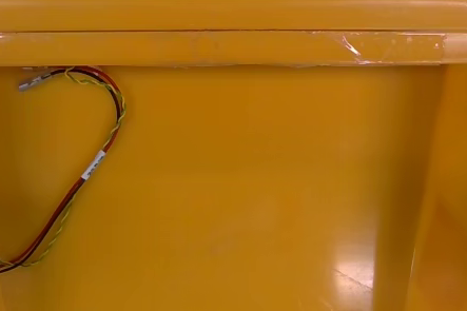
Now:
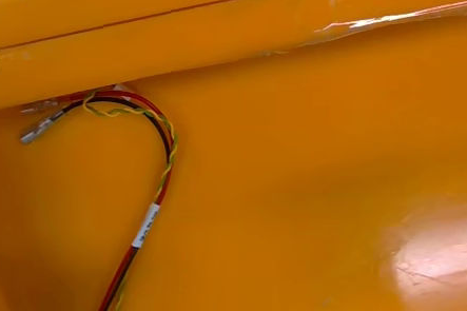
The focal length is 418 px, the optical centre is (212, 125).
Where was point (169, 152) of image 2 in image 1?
[119, 116]
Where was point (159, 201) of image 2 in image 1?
[106, 150]
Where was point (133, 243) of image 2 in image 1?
[82, 175]
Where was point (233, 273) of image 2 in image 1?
[149, 212]
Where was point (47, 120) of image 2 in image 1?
[39, 78]
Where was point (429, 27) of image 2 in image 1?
[312, 67]
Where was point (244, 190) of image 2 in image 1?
[166, 153]
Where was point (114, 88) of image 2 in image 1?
[89, 65]
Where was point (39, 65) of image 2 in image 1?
[40, 45]
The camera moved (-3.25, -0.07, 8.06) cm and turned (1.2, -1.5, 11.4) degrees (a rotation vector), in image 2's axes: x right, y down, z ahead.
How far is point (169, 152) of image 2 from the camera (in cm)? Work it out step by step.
Match in image 1: (119, 116)
Lens distortion: small
Without the rotation = (119, 116) rotated by (-1.2, 1.5, -11.4) degrees = (131, 142)
Shift in x = 131 − 169 = -38 px
Pixels from centre = 131 − 212 = -81 px
Depth = (focal length × move right − pixels from centre × move ahead) / shift = (418 × (-3.25) − (-81) × 8.06) / (-38) = (-1358.5 − (-652.86)) / (-38) = -705.64 / (-38) = 18.6 cm
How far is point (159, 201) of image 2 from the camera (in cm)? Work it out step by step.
Match in image 1: (106, 150)
Lens distortion: small
Without the rotation = (106, 150) rotated by (-1.2, 1.5, -11.4) degrees = (125, 178)
Shift in x = 125 − 159 = -34 px
Pixels from centre = 125 − 212 = -87 px
Depth = (focal length × move right − pixels from centre × move ahead) / shift = (418 × (-3.25) − (-87) × 8.06) / (-34) = (-1358.5 − (-701.22)) / (-34) = -657.28 / (-34) = 19.3 cm
